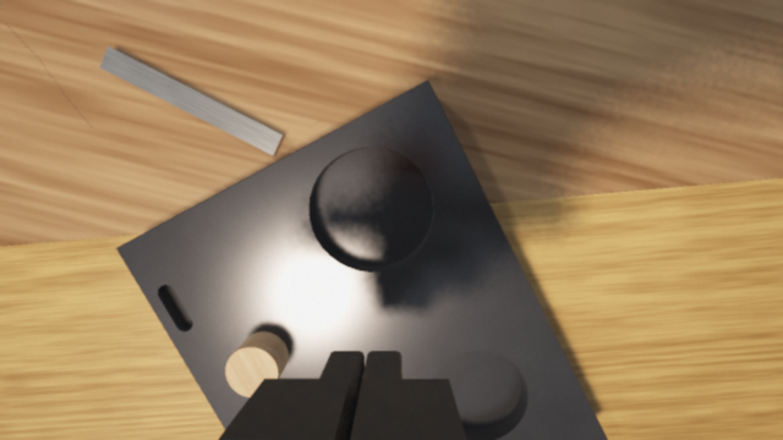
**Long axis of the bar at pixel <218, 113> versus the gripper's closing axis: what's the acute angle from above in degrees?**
around 27°

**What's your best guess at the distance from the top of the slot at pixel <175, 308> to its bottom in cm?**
around 0.6 cm

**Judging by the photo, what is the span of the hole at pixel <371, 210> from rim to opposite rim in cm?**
around 5.2 cm

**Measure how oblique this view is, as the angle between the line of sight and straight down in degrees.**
around 7°

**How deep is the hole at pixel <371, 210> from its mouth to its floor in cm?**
around 1.1 cm

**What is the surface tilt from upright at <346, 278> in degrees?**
around 90°

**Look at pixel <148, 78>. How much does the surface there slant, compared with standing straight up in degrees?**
around 90°

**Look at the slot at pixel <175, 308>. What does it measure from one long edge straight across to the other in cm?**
around 0.8 cm

